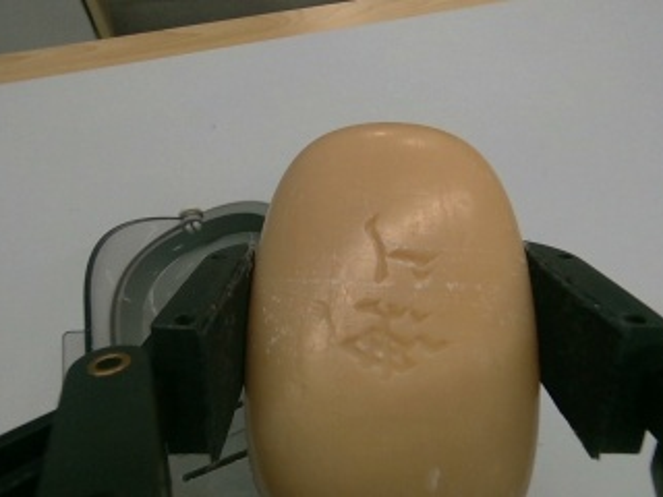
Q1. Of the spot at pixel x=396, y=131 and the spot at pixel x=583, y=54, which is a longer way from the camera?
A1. The spot at pixel x=583, y=54, by depth.

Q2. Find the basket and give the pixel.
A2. The camera can't see the basket from here.

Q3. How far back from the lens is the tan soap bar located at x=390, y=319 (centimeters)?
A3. About 7.7 cm.

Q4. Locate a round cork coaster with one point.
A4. I can't spot any round cork coaster.

